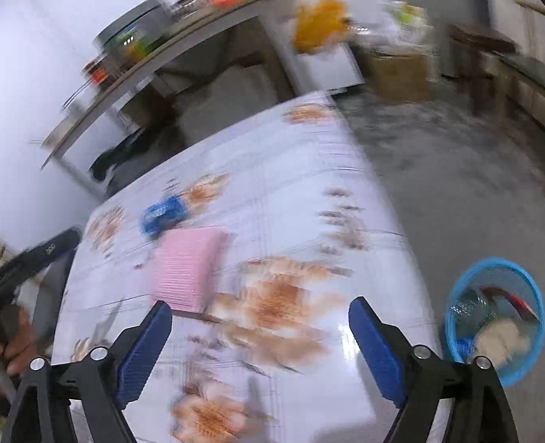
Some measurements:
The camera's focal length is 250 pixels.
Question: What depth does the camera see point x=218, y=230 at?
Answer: 28.4 centimeters

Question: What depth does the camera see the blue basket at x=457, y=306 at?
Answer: 35.2 centimeters

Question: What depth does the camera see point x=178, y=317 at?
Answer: 24.7 centimeters

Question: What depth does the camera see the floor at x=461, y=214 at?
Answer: 64.3 centimeters

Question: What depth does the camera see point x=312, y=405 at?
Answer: 14.4 centimeters

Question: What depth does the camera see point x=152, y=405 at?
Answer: 18.3 centimeters

